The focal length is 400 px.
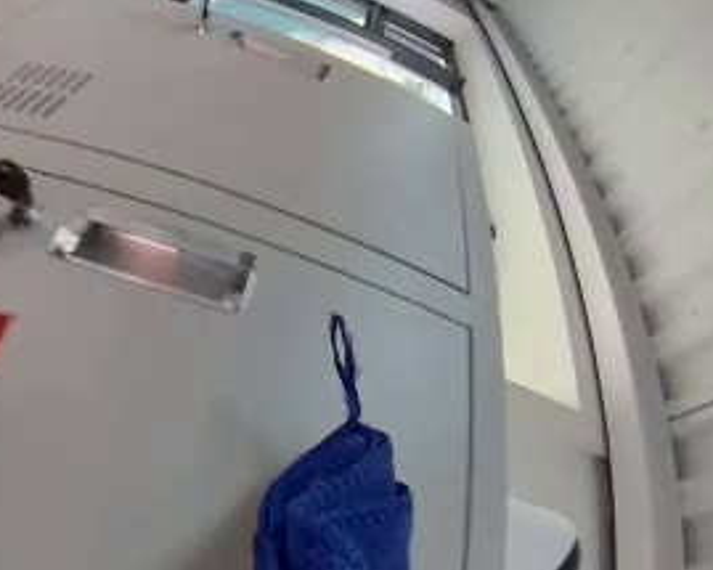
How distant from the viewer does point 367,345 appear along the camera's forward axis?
21.9cm

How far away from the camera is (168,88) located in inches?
11.32

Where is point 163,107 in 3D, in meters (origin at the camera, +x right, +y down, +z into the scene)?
(-0.132, -0.133, 0.272)

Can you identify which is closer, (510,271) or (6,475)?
(6,475)

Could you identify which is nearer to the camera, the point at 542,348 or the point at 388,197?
the point at 388,197

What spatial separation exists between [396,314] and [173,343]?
12.9cm

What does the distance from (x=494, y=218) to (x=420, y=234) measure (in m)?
1.639

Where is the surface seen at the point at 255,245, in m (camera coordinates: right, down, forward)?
(-0.056, -0.024, 0.228)

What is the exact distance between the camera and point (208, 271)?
203 millimetres

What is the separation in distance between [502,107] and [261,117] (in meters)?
2.210

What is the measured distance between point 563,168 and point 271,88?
5.388 ft

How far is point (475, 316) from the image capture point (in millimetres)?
278

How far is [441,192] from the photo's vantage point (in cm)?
35.4

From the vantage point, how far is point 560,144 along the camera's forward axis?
1774mm

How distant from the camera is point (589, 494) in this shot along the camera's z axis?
844 millimetres

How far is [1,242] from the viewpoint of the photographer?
0.537 ft

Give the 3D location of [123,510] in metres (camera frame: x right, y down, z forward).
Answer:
(-0.090, 0.081, 0.120)

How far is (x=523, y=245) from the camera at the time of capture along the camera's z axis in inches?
61.13

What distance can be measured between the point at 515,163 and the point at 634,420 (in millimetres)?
1288

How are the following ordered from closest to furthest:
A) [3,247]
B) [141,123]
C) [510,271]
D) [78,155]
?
[3,247]
[78,155]
[141,123]
[510,271]

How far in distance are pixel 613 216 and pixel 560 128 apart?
63.2cm

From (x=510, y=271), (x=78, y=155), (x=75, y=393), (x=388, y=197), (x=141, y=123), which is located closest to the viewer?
(x=75, y=393)

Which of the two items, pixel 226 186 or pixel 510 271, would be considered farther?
pixel 510 271
